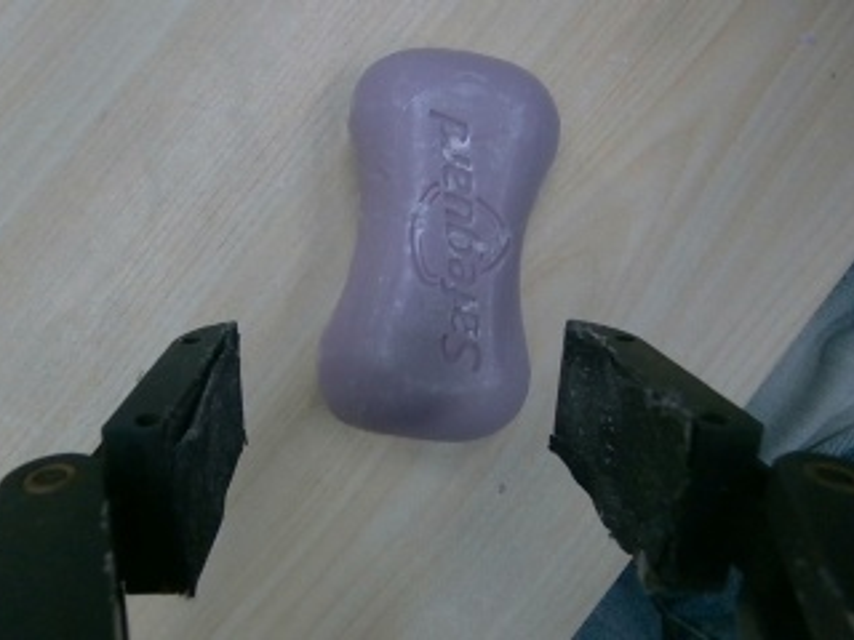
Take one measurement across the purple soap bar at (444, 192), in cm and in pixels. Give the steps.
Actual span ≈ 8.8 cm
Edges: (416, 437), (461, 53)
Span in the image = √((461 − 416)² + (437 − 53)²) = 387 px
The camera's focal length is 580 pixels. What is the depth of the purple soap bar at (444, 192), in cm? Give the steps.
Distance from the camera = focal length × actual span ÷ span in the image = 580 × 8.8 ÷ 387 = 13.2 cm
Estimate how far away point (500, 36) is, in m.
0.161
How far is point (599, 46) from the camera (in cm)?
16.3
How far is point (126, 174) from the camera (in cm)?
15.4
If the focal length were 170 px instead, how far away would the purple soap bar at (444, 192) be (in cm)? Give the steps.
Distance from the camera = focal length × actual span ÷ span in the image = 170 × 8.8 ÷ 387 = 3.9 cm
